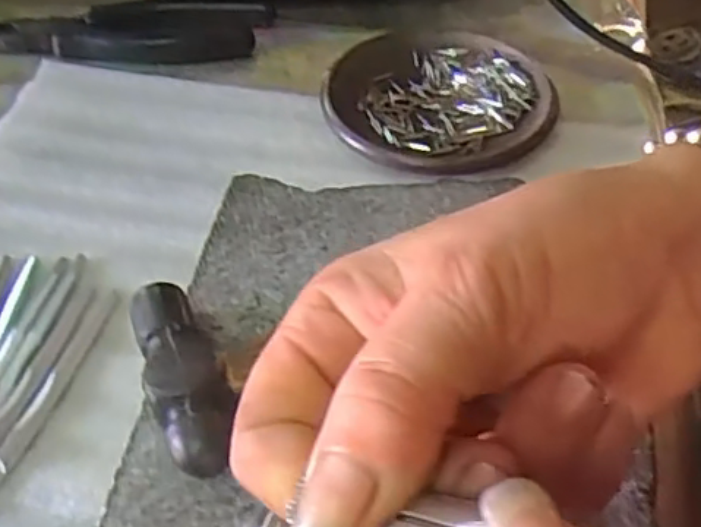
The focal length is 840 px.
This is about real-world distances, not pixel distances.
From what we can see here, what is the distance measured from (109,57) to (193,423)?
0.976ft

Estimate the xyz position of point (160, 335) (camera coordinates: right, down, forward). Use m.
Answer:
(-0.057, 0.022, 0.249)

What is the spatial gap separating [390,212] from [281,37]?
0.699ft

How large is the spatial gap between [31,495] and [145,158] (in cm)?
18.3

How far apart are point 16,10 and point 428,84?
11.04 inches

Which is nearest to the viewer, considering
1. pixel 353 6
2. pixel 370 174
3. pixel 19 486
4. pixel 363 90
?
pixel 19 486

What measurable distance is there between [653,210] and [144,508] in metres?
0.154

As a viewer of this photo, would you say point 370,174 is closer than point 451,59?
Yes

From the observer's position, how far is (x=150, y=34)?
46.9 cm

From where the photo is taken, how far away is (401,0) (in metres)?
0.527

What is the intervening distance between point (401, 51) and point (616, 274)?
31.2cm

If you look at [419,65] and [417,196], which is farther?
[419,65]

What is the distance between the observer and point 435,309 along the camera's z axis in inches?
6.26

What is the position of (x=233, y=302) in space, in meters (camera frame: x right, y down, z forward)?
(-0.039, 0.013, 0.280)

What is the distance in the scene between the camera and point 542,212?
17.6 centimetres

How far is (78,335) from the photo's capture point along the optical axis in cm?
34.0

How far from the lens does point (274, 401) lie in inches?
7.07

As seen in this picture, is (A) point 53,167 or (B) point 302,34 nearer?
(A) point 53,167

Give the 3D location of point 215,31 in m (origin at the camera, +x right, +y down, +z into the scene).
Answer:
(-0.075, -0.130, 0.467)

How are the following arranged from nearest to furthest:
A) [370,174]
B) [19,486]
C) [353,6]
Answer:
1. [19,486]
2. [370,174]
3. [353,6]

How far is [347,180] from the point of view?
39.9 cm

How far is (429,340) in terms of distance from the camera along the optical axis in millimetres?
155

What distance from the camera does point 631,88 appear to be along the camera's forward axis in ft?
1.482
